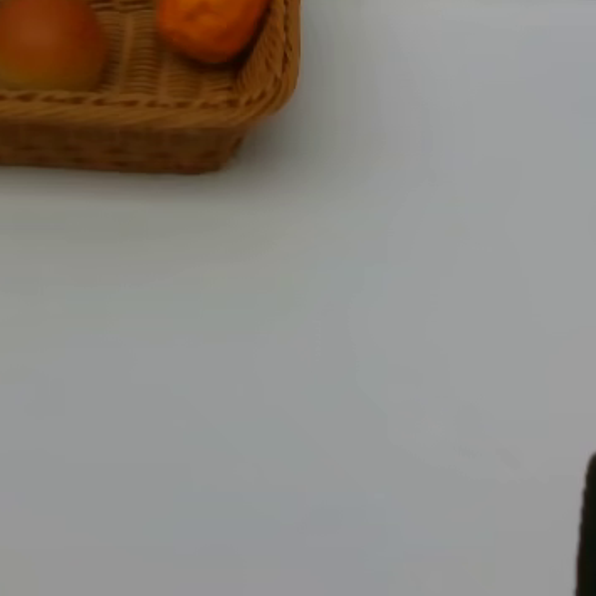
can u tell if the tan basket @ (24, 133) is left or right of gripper left
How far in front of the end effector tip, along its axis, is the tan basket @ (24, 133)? 41.2 cm
